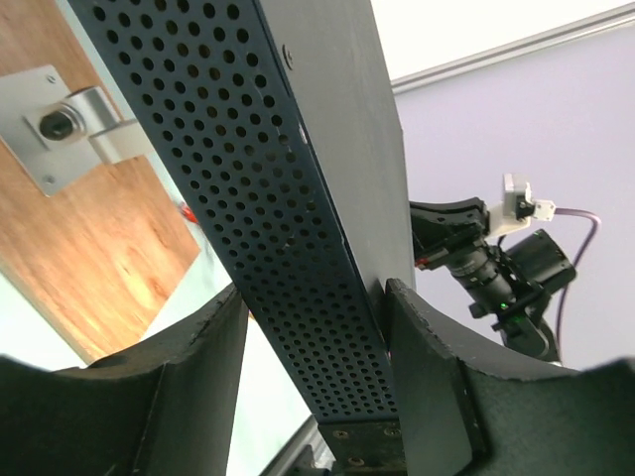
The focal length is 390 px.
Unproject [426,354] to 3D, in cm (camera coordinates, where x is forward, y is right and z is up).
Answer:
(9.0, 2.4, -2.6)

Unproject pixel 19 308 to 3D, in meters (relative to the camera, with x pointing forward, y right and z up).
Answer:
(0.317, -0.249, -0.056)

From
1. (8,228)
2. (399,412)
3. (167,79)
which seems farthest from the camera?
(8,228)

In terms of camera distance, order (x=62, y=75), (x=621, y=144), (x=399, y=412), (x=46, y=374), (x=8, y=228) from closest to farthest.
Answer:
(x=46, y=374), (x=399, y=412), (x=8, y=228), (x=62, y=75), (x=621, y=144)

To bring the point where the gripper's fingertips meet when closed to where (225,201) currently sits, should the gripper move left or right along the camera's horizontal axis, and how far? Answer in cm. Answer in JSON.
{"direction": "left", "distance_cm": 2.6}

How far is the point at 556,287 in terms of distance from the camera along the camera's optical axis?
46.2cm

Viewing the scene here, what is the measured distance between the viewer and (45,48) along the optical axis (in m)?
0.375

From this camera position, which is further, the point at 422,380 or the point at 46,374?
the point at 422,380

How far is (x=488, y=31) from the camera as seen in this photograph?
0.862 metres

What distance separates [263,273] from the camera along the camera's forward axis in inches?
4.96

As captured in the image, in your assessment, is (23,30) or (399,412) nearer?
(399,412)

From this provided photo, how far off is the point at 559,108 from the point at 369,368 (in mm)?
937

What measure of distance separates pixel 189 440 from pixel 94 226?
37.3 centimetres

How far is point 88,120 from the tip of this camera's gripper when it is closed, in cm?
30.3

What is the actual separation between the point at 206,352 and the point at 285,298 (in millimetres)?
41

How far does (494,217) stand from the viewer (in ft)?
1.485

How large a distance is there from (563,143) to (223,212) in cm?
95.2

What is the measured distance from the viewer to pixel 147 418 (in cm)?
6.3

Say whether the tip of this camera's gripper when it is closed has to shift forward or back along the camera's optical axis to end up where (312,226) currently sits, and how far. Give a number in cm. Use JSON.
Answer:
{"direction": "back", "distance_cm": 3.6}

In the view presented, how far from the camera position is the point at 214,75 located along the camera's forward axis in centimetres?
9.3

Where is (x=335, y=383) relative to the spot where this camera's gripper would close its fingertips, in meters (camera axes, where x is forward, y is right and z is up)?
(0.005, 0.008, -0.039)

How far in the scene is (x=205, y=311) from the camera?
0.356 ft

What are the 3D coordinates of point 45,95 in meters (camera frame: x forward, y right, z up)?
(0.363, -0.261, 0.137)

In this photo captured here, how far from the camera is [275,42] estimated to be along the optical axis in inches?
3.42

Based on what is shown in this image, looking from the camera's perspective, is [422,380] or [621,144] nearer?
[422,380]

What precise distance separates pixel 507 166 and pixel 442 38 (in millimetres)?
328

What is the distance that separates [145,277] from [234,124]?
0.398 metres
